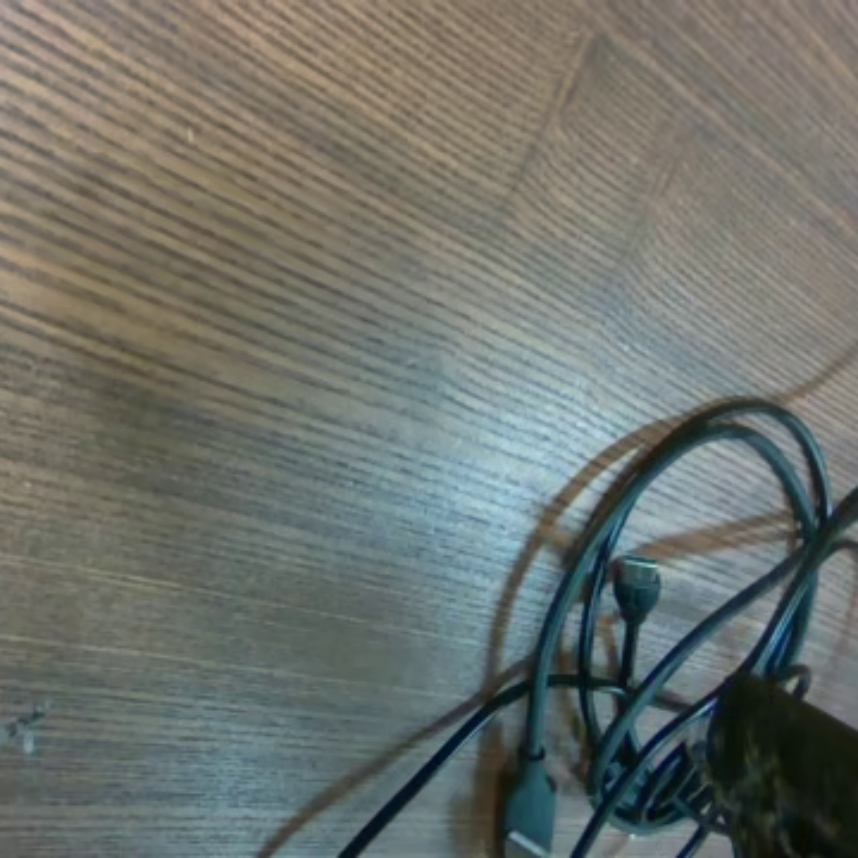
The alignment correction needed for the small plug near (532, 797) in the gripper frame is 5.0 cm right and 11.1 cm down.
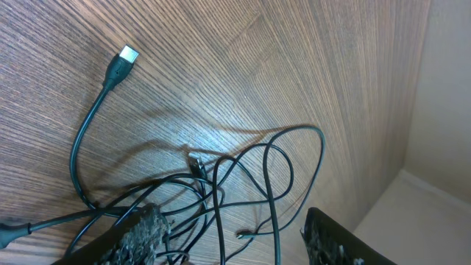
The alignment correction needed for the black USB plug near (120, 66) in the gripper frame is 6.8 cm left and 4.6 cm up.
